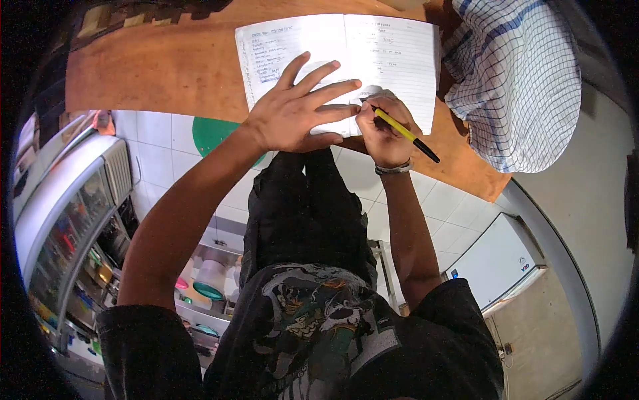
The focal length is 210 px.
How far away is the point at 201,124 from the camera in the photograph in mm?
657

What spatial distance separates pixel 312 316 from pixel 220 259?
4.531ft

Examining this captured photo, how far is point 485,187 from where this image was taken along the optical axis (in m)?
0.41

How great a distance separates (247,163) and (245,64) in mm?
152

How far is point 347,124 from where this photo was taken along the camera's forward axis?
1.039ft

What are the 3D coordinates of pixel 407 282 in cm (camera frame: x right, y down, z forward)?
(16.4, 16.6, 37.4)

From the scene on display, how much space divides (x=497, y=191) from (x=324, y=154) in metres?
0.65

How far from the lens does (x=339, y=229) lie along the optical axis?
543 millimetres

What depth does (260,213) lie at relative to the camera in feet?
1.81

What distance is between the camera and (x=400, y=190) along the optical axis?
0.34m

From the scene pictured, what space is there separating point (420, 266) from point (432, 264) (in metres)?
0.03

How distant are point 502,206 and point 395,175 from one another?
1897 mm

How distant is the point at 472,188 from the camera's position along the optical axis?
408 millimetres

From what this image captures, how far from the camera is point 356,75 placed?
0.26 m

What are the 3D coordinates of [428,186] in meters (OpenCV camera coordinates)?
(0.748, -0.110, 1.384)

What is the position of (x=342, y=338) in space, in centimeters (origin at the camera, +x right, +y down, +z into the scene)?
(1.6, 14.5, 18.2)

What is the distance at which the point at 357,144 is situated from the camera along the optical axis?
0.33 meters

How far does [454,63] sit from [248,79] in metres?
0.33
